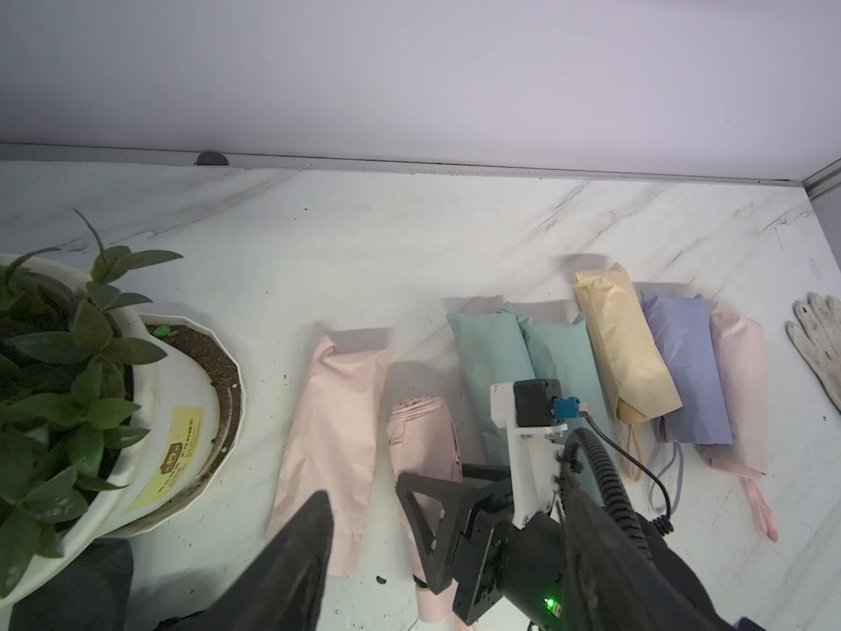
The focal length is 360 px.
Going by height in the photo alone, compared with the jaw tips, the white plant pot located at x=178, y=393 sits higher.
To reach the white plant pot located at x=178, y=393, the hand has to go left.
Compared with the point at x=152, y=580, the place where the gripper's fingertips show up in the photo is higher.
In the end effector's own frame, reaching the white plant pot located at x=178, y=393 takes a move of 18.7 cm left, 6.6 cm down and 12.8 cm forward.
